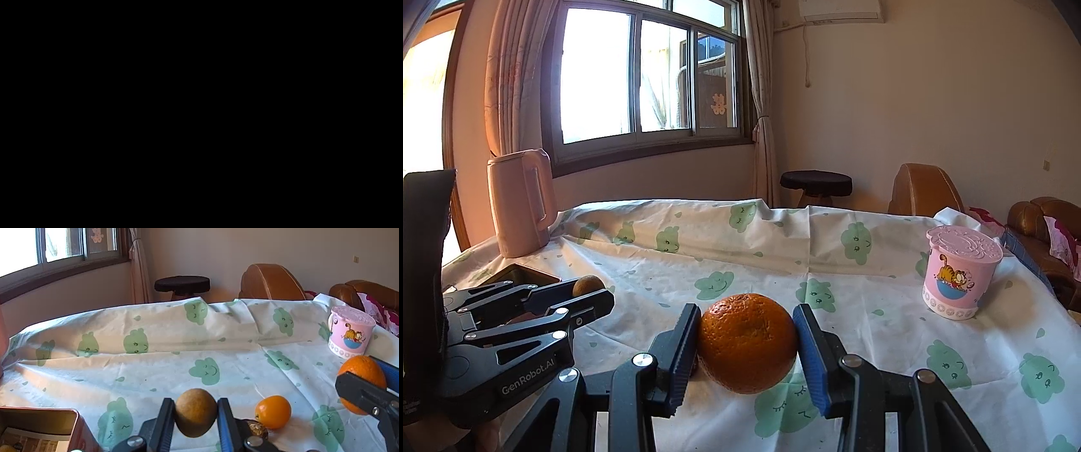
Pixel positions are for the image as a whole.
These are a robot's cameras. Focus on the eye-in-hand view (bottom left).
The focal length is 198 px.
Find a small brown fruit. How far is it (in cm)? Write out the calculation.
Pixel: (195, 412)
Endpoints: (174, 413), (217, 413)
Apparent size = 217 - 174 = 43 px
True size ≈ 2.4 cm
Distance = focal length * true size / apparent size = 198 * 2.4 / 43 = 11.1 cm
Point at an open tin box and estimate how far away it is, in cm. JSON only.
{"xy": [39, 415], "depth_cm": 15.1}
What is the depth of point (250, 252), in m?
2.09
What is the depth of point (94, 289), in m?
1.53
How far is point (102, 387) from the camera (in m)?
0.24
